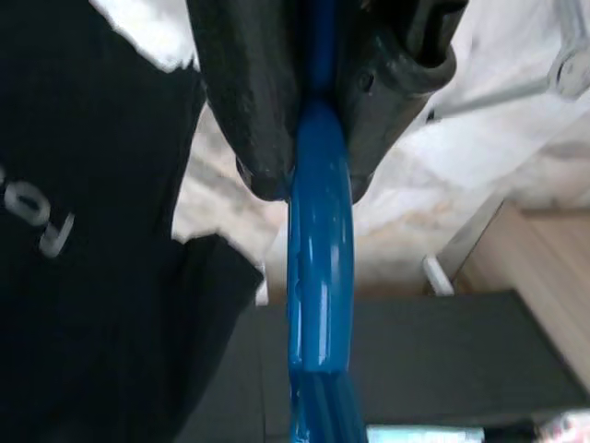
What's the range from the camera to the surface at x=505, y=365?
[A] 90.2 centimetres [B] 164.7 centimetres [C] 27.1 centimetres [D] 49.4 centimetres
[A] 90.2 centimetres

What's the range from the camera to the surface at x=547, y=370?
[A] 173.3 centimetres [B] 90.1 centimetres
[B] 90.1 centimetres

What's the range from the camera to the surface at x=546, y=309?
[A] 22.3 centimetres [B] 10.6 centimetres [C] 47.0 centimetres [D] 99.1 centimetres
[D] 99.1 centimetres

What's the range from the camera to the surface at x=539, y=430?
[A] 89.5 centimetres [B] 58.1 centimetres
[A] 89.5 centimetres

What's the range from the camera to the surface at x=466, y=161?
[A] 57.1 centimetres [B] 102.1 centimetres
[B] 102.1 centimetres

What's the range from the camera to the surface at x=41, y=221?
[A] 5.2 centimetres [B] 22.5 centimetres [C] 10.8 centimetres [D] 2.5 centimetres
[B] 22.5 centimetres

